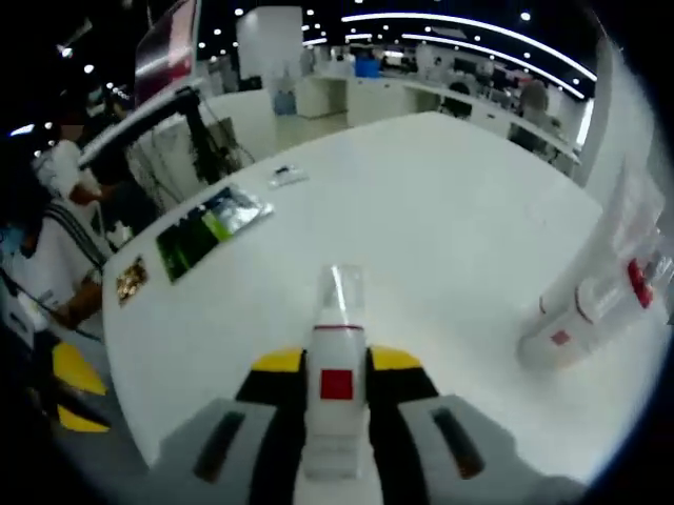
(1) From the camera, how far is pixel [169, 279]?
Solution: 7.8in.
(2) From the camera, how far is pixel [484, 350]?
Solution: 5.6in.
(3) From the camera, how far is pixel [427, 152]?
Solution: 15.7in.
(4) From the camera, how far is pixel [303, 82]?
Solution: 103.9in.
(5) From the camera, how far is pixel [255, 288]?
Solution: 7.6in.
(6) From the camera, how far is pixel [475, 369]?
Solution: 5.2in.
